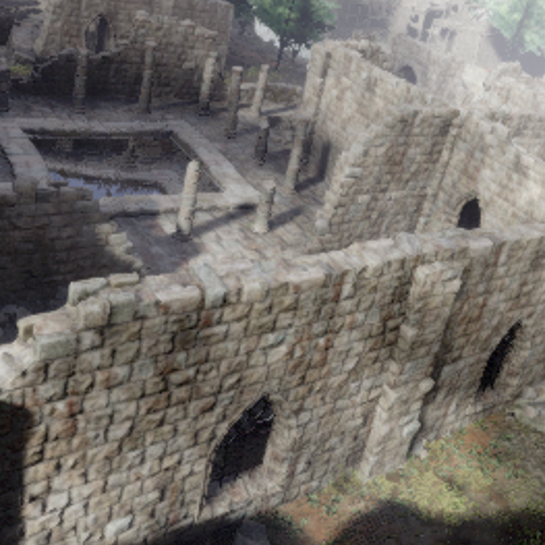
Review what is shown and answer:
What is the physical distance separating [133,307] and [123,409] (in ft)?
6.85

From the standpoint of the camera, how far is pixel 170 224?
1112 inches

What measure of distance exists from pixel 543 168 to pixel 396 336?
11.7 meters

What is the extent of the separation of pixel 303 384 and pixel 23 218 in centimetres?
1027

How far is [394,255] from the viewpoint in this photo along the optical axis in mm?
14302

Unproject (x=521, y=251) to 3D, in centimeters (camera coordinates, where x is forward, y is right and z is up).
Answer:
(1655, 653, 53)

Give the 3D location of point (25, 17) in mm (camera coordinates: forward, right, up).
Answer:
(58039, -19603, 21234)

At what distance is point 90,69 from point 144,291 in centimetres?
3057

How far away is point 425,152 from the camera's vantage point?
87.7 feet

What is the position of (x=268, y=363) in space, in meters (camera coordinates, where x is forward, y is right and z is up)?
(13.85, 0.04, -1.76)

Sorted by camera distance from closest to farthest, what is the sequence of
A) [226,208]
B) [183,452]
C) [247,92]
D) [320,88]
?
[183,452] → [226,208] → [320,88] → [247,92]

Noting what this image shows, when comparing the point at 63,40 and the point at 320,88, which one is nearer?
the point at 320,88

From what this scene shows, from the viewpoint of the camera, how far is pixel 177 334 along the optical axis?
1228 centimetres

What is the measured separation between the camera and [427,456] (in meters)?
18.5

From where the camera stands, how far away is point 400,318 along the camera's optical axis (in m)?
15.3

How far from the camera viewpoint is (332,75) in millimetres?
33626

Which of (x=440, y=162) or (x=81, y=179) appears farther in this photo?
(x=81, y=179)

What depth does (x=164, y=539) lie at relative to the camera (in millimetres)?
15266

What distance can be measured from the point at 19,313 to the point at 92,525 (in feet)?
29.8

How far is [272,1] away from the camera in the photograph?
5776 cm

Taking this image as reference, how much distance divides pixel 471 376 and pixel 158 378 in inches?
379

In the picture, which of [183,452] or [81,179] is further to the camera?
[81,179]

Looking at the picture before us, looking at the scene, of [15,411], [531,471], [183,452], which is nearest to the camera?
[15,411]
